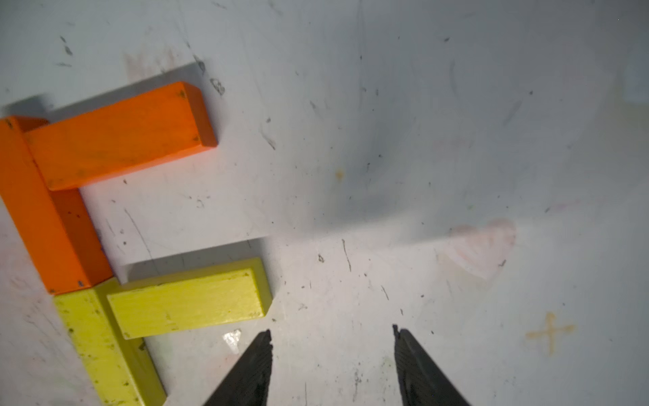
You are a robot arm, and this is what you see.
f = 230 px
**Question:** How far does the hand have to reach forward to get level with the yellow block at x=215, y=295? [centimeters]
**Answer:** 3.1

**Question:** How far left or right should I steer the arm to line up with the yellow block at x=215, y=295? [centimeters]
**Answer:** 6.4 to the left

